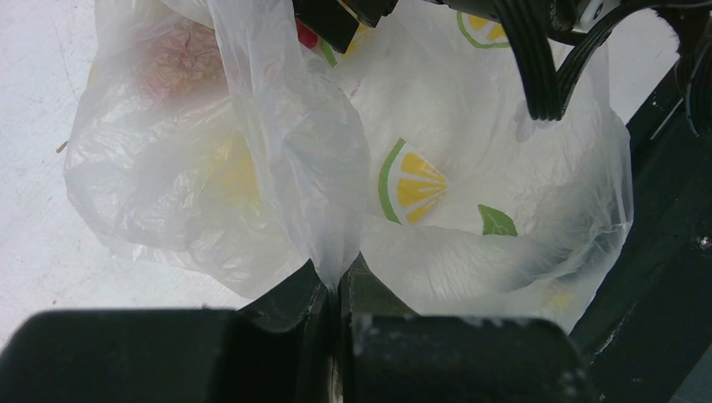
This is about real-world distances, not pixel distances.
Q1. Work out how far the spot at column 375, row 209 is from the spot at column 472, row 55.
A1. 0.145 metres

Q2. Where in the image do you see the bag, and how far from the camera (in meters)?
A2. column 471, row 117, 0.289 metres

